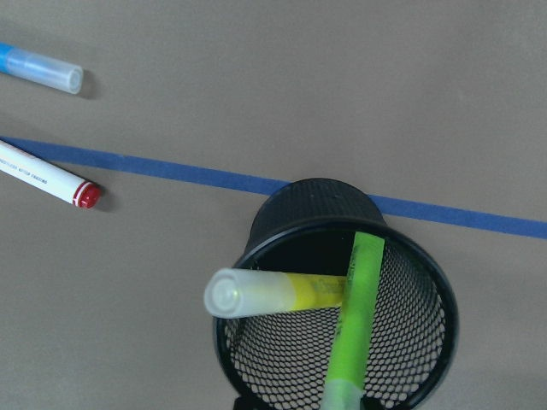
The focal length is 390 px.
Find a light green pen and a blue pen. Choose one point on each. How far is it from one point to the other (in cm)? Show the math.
Light green pen: at (346, 371), depth: about 15.5 cm
Blue pen: at (54, 73), depth: about 21.0 cm
Gap across the image: about 19.9 cm
Depth gap = 21.0 - 15.5 = 5.5 cm
Distance = sqrt(gap across the image^2 + depth gap^2) = sqrt(19.9^2 + 5.5^2) = 20.6 cm
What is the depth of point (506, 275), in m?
0.233
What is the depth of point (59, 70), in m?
0.210
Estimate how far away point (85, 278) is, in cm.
24.9
